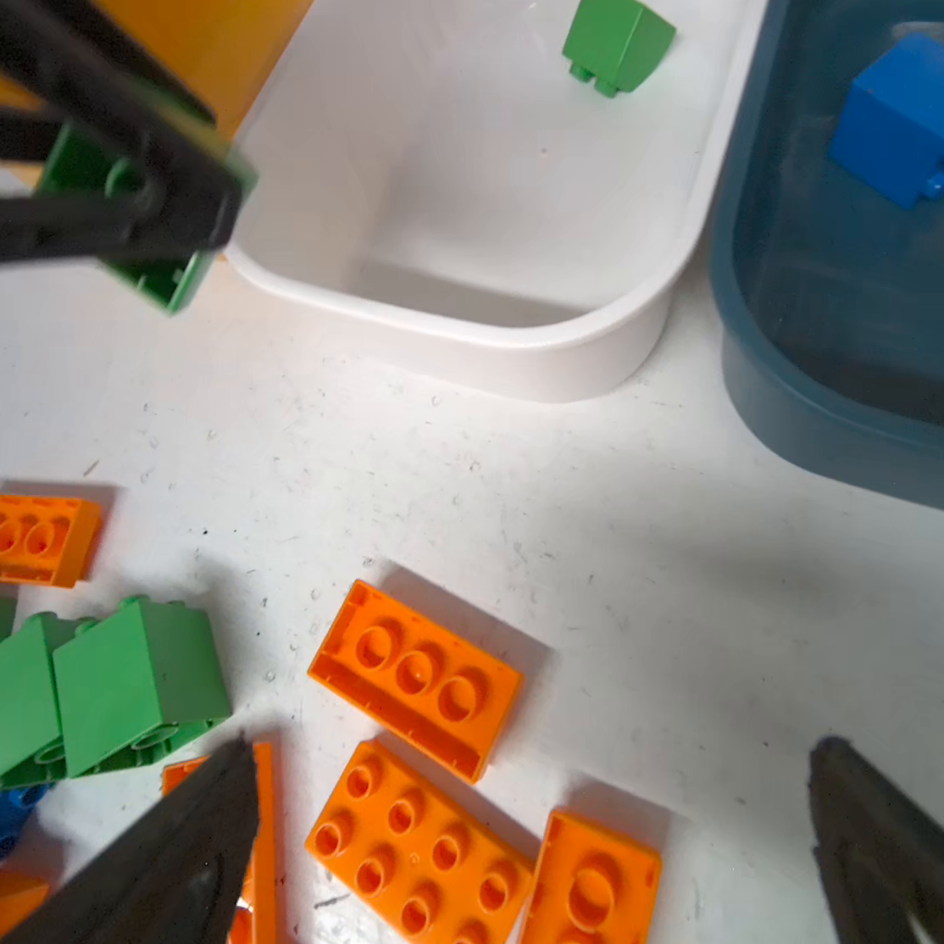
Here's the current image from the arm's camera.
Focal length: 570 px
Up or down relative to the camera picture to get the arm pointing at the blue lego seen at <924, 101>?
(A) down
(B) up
(B)
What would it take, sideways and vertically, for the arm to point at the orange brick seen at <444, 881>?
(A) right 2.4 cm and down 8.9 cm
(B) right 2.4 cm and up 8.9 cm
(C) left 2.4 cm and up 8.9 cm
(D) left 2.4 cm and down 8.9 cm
(D)
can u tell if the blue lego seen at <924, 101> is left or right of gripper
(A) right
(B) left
(A)
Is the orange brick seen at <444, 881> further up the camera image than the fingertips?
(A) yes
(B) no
(B)
